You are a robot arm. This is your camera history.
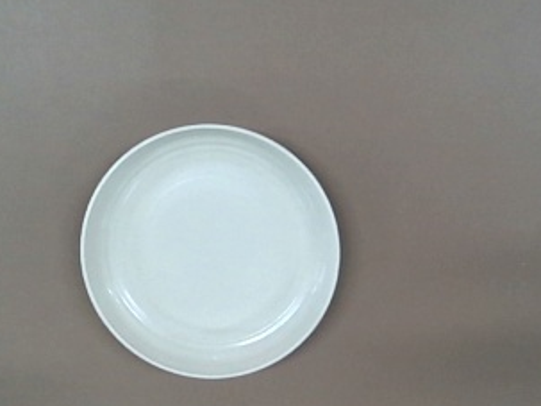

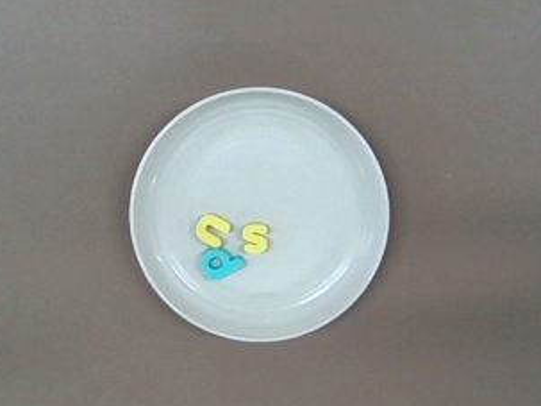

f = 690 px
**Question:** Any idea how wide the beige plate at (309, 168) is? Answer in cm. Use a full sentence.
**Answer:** From the image, the width of the beige plate at (309, 168) is estimated at 19.9 centimetres.

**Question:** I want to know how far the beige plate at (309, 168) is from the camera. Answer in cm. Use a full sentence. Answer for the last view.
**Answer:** In camera coordinates, the beige plate at (309, 168) has a depth of 53.5 centimetres.

